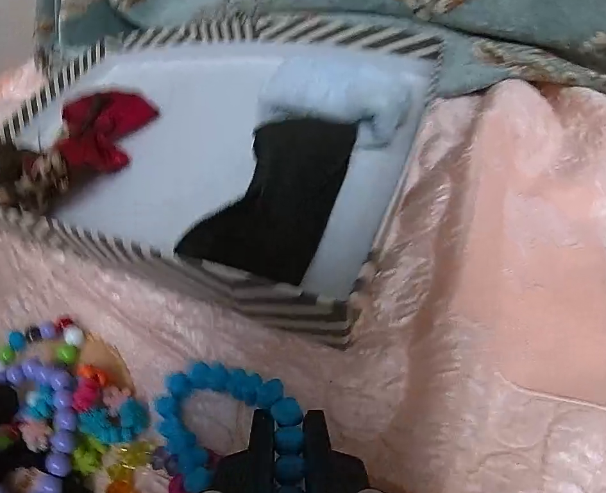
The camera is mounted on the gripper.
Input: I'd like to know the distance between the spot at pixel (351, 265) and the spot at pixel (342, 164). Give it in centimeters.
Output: Best guess: 5.1 centimeters.
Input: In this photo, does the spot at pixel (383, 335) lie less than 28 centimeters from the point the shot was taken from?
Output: Yes.
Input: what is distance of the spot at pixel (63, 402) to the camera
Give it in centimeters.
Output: Approximately 12.1 centimeters.
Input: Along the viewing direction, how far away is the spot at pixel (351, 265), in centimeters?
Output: Estimated at 16.8 centimeters.
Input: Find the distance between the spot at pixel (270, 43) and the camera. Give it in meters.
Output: Around 0.297 meters.
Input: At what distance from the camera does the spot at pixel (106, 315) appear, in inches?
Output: 6.6 inches or so.
